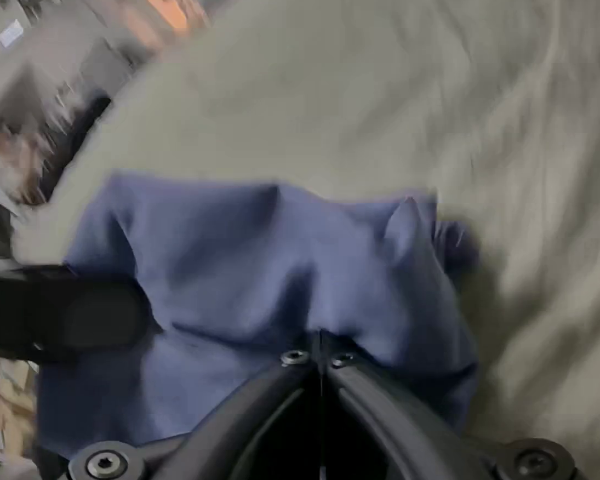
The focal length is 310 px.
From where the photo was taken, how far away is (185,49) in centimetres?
62.9

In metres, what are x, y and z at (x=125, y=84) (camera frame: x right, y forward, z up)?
(-1.650, 2.358, 1.379)

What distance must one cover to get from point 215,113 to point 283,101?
0.344 feet

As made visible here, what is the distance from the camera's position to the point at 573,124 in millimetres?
109

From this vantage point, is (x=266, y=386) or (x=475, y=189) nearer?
(x=266, y=386)

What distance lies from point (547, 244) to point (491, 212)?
0.098ft

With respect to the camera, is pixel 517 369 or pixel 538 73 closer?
pixel 517 369

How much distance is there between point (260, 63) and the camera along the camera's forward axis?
32.0 centimetres

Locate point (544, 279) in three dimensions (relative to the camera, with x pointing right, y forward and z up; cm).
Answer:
(9.7, 9.9, -1.9)

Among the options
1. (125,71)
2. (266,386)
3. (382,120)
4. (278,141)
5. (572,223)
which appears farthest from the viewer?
(125,71)

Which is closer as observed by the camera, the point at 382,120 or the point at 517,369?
the point at 517,369

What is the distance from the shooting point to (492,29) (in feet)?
0.520

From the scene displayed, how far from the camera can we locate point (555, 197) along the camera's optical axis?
0.107 m

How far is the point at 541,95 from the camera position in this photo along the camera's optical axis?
0.409ft

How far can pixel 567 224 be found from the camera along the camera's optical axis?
3.94 inches

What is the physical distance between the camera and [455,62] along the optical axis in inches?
6.54

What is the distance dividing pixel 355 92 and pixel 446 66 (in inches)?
2.72

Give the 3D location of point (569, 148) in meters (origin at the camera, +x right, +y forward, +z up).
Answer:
(0.130, 0.108, 0.040)

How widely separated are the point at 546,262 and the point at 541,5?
8.17 inches

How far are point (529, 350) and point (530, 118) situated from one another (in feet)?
0.384

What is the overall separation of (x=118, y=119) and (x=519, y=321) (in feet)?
2.903

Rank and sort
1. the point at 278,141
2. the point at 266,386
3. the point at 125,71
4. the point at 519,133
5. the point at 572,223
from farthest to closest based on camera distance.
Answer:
the point at 125,71
the point at 278,141
the point at 519,133
the point at 572,223
the point at 266,386

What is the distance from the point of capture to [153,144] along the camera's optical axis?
0.392 m
